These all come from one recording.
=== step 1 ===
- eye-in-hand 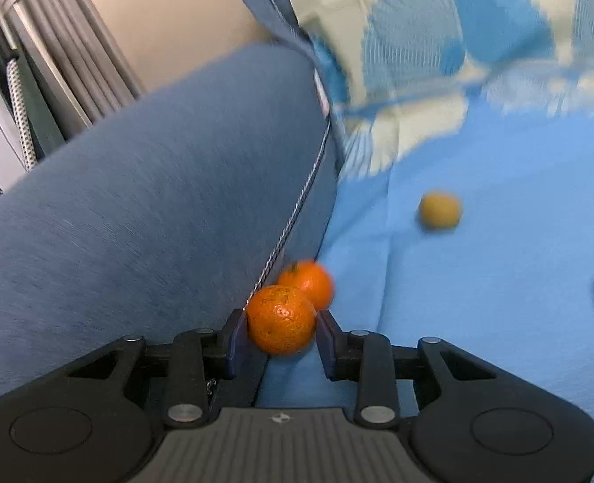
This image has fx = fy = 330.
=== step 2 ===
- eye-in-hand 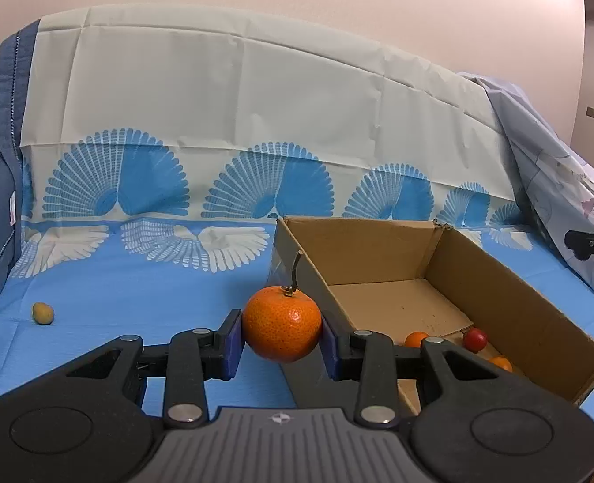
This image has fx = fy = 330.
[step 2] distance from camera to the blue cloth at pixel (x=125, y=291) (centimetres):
40.2
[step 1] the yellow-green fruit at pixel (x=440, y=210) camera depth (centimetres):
20.7
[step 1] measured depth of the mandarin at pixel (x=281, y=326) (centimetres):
13.9
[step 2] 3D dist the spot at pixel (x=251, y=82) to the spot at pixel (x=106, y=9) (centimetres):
32.8
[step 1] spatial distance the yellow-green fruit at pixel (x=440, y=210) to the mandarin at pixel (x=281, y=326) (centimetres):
13.6
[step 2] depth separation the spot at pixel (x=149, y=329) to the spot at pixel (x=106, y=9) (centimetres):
5.4
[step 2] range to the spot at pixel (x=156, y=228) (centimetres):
55.2
